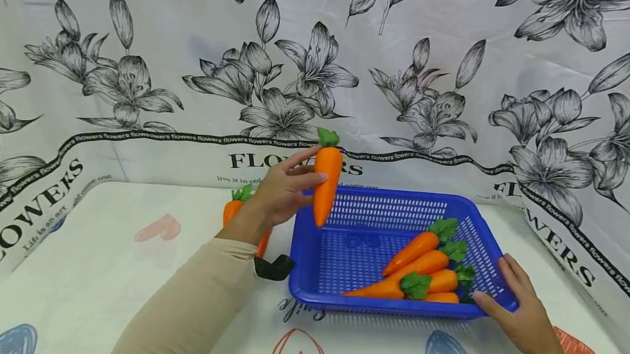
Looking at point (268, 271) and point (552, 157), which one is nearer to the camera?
point (268, 271)

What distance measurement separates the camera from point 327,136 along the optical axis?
0.524m

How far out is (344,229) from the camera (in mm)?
691

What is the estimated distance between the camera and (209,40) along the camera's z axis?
21.65 inches

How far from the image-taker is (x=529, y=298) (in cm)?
46.8

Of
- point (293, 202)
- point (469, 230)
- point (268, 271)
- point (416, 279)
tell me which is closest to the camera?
point (268, 271)

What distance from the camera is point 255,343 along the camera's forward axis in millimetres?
503

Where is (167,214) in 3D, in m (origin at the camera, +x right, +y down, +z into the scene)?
(-0.305, 0.086, 0.691)

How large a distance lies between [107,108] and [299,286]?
529 millimetres

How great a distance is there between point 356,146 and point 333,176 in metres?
0.207

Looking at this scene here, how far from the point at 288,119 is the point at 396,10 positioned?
0.969 ft

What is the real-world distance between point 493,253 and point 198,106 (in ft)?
2.023

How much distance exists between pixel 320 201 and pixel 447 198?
1.084 feet

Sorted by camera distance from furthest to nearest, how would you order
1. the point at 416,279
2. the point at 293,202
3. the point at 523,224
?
the point at 523,224, the point at 416,279, the point at 293,202

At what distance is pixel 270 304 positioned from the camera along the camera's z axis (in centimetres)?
55.0

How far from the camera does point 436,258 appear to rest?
60.8 cm

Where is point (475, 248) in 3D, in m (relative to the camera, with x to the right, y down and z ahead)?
(0.291, 0.143, 0.590)

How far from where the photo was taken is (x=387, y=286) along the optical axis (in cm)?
53.3

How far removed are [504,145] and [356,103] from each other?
1.075 ft

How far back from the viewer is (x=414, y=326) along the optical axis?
543 mm

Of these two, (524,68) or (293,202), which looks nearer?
(293,202)

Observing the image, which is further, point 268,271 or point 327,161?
point 327,161

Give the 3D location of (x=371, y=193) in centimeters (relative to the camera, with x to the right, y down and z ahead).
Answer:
(12.0, 3.8, 68.8)
